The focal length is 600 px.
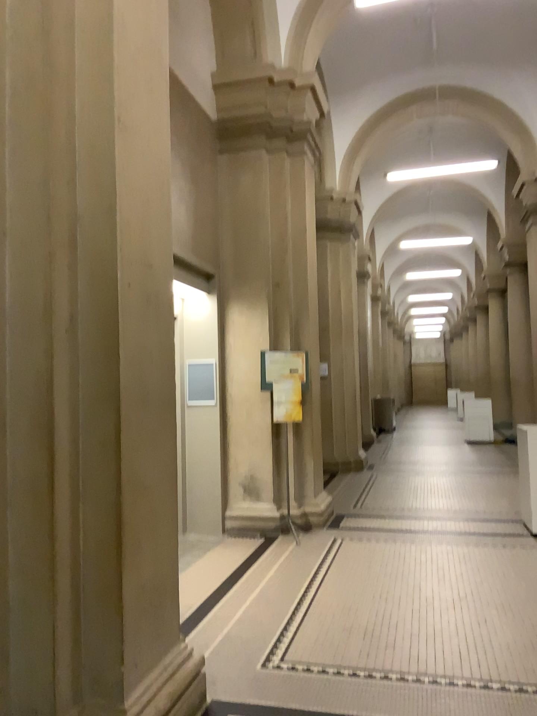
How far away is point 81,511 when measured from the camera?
2.33 meters

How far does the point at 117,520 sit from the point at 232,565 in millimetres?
2702

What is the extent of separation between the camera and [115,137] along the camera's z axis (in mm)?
2406

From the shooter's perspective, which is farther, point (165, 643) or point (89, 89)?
point (165, 643)

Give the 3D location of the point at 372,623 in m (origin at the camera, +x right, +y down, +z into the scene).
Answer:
(0.62, 1.62, 3.60)

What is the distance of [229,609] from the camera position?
386 cm

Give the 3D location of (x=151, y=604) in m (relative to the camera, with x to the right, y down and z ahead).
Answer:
(-0.50, 1.04, 2.50)

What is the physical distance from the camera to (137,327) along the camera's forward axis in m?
2.51

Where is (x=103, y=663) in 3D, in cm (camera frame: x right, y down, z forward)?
(-64, 118, 230)

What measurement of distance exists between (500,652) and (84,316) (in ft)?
9.00

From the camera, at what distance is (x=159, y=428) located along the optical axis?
2619 mm

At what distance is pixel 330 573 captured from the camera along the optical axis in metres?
4.54

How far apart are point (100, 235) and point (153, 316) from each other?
1.43 ft

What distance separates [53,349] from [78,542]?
2.47ft

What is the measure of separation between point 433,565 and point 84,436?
3.33 m

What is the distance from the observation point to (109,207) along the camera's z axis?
2381mm

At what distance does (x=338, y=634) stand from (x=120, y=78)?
3108mm

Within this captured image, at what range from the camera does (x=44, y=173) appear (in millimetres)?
2248

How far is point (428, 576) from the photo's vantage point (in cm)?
440
